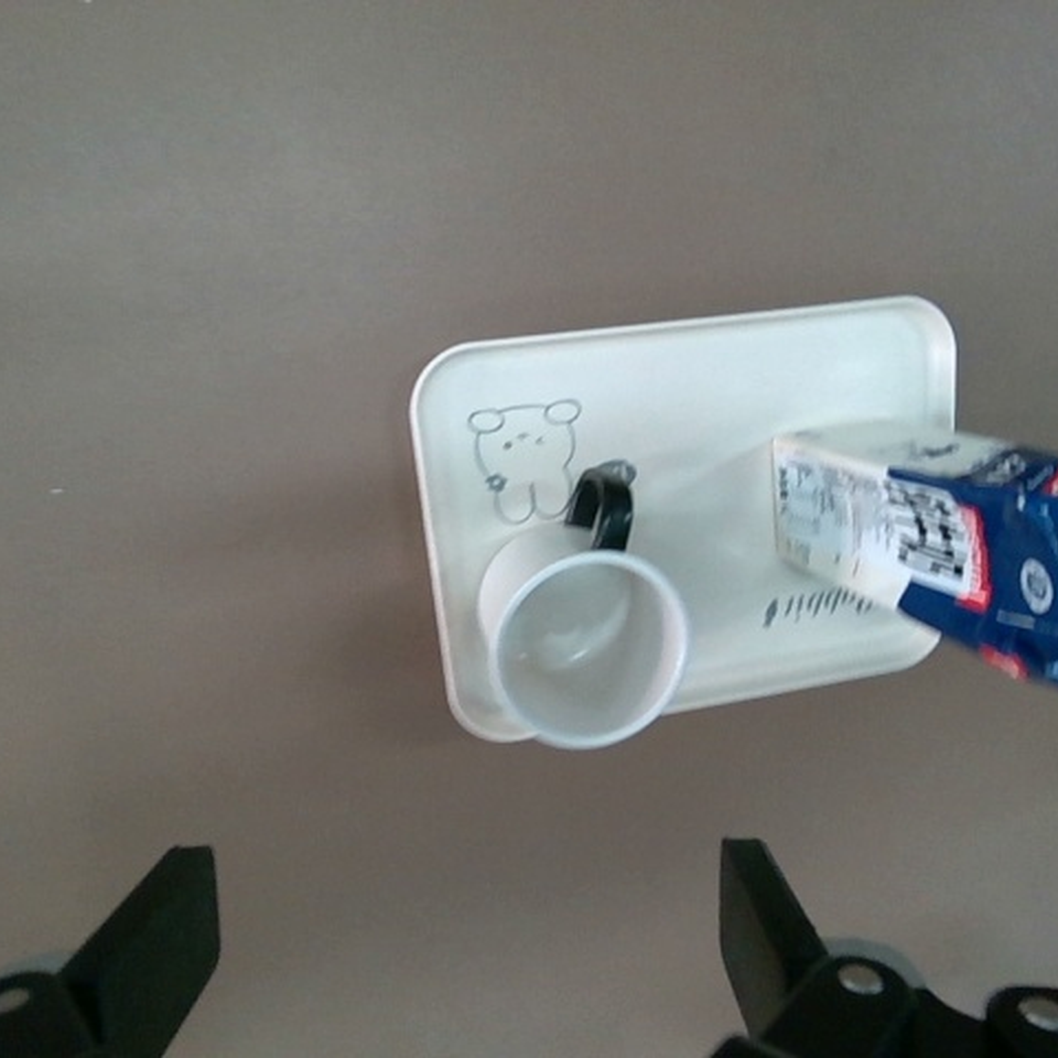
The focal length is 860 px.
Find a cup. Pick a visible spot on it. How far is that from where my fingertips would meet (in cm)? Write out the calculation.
Where the fingertips would meet: at (473, 861), depth ~ 16.4 cm
Cup: at (587, 629), depth ~ 48.4 cm
Ahead = object depth - fingertip depth = 48.4 - 16.4 = 32.0 cm
Right of the fingertips ~ 4.4 cm
Down from the fingertips ~ -1.1 cm
Total distance = sqrt(ahead**2 + right**2 + down**2) = sqrt(32.0**2 + 4.4**2 + (-1.1)**2) = 32.3 cm
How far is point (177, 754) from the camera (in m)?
0.458
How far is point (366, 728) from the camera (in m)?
0.475
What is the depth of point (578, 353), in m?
0.447
